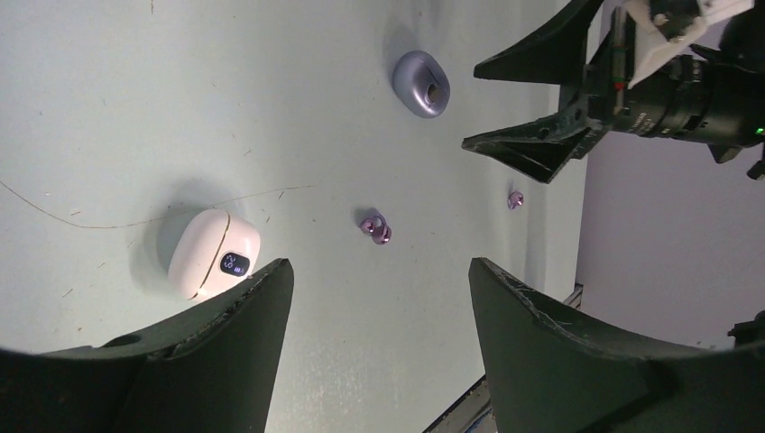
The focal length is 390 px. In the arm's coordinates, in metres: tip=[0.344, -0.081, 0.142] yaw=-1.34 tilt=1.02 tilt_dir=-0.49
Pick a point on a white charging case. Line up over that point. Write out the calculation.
White charging case: at (218, 244)
Where the gripper would land: (239, 227)
Offset right in the image ≈ -0.014 m
Offset up in the image ≈ -0.007 m
Image right, in the arm's axes = (cos(yaw), sin(yaw)) = (cos(-1.34), sin(-1.34)) = (0.229, -0.973)
Image up, in the arm's axes = (-sin(yaw), cos(yaw)) = (0.973, 0.229)
Move = offset right * image right + offset up * image up = -0.014 * (0.229, -0.973) + (-0.007) * (0.973, 0.229) = (-0.010, 0.012) m
Target = tip + move = (0.344, -0.081) + (-0.010, 0.012) = (0.334, -0.069) m
Distance to move = sqrt((-0.010)^2 + 0.012^2) = 0.016 m
Lined up before the move (within 0.02 m)? 0.016 < 0.02, so yes
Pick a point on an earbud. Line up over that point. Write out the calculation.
Earbud: at (375, 227)
Where the gripper would land: (239, 227)
Offset right in the image ≈ 0.133 m
Offset up in the image ≈ -0.023 m
Image right, in the arm's axes = (cos(yaw), sin(yaw)) = (cos(-1.34), sin(-1.34)) = (0.229, -0.973)
Image up, in the arm's axes = (-sin(yaw), cos(yaw)) = (0.973, 0.229)
Move = offset right * image right + offset up * image up = 0.133 * (0.229, -0.973) + (-0.023) * (0.973, 0.229) = (0.008, -0.135) m
Target = tip + move = (0.344, -0.081) + (0.008, -0.135) = (0.352, -0.216) m
Distance to move = sqrt(0.008^2 + (-0.135)^2) = 0.135 m
Lined up before the move (within 0.02 m)? 0.135 >= 0.02, so no
